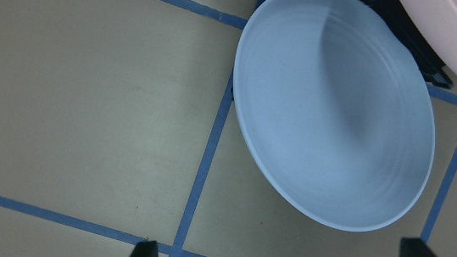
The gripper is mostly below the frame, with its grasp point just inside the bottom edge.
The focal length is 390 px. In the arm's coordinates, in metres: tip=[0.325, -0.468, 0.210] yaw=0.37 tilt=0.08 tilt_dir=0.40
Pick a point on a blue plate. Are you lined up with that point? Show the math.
Blue plate: at (337, 106)
Going straight down, the gripper lands at: (242, 140)
Gap right in the picture ≈ 0.084 m
Gap up in the picture ≈ 0.035 m
Picture right, in the arm's axes = (cos(yaw), sin(yaw)) = (cos(0.37), sin(0.37)) = (0.932, 0.362)
Picture up, in the arm's axes = (-sin(yaw), cos(yaw)) = (-0.362, 0.932)
Move = gap right * picture right + gap up * picture up = 0.084 * (0.932, 0.362) + 0.035 * (-0.362, 0.932) = (0.066, 0.063) m
Goal = tip + move = (0.325, -0.468) + (0.066, 0.063) = (0.391, -0.405) m
Length of the move = sqrt(0.066^2 + 0.063^2) = 0.091 m
Lined up (within 0.02 m)? 0.091 >= 0.02, so no
